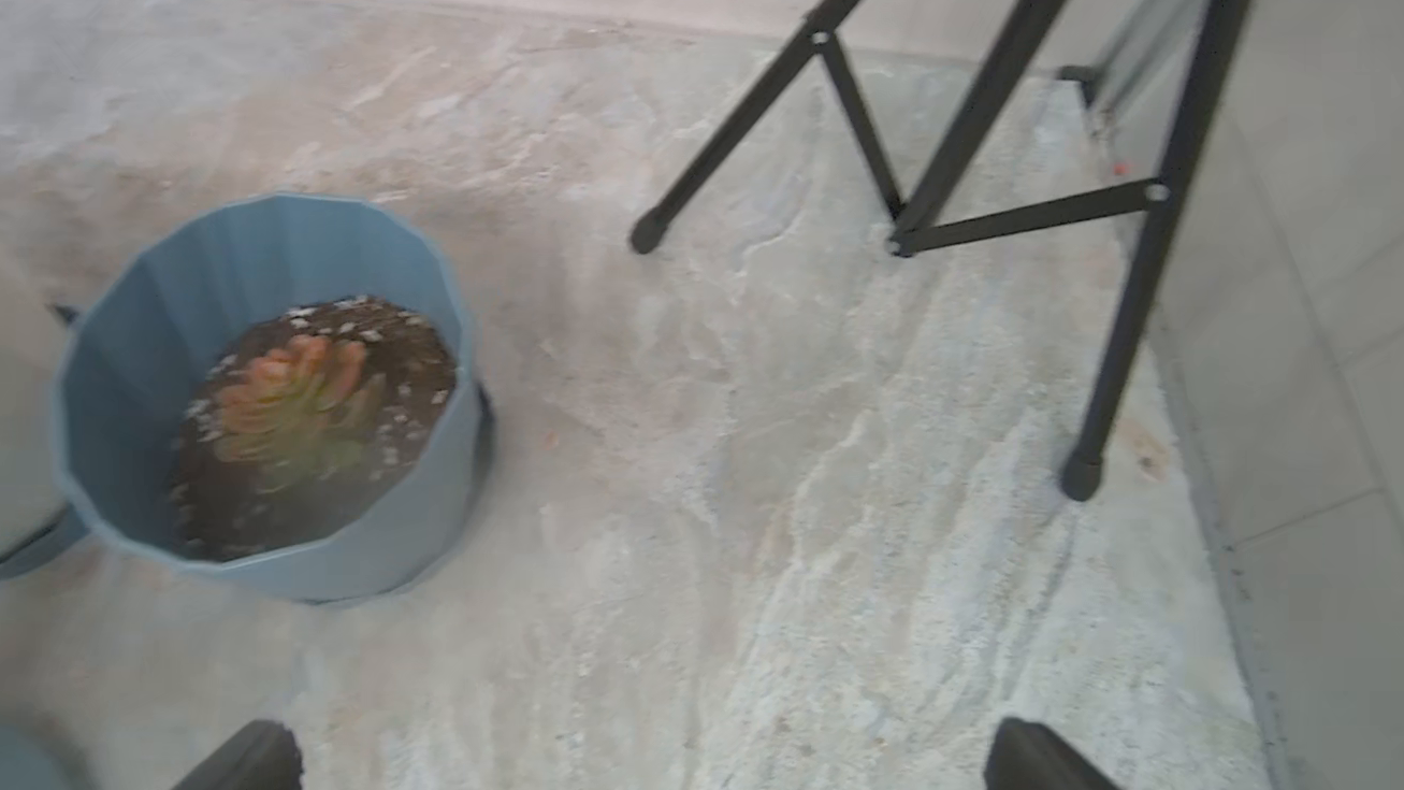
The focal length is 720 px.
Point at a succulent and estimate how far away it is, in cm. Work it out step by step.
Pixel: (300, 404)
Opposite edges: (215, 439), (382, 381)
Span in the image = √((382 − 215)² + (439 − 381)²) = 177 px
Real span ≈ 7.1 cm
Depth = focal length × real span ÷ span in the image = 720 × 7.1 ÷ 177 = 28.9 cm
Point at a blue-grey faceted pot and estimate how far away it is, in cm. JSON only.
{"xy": [278, 253], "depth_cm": 31.5}
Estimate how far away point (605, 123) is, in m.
0.492
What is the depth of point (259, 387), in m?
0.286
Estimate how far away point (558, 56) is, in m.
0.524
